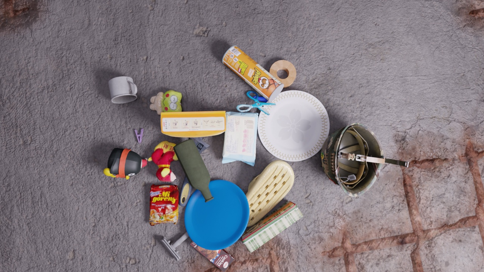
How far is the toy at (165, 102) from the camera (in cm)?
118.0
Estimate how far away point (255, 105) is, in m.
1.168
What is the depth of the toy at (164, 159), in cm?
115.1
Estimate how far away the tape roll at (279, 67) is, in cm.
121.1
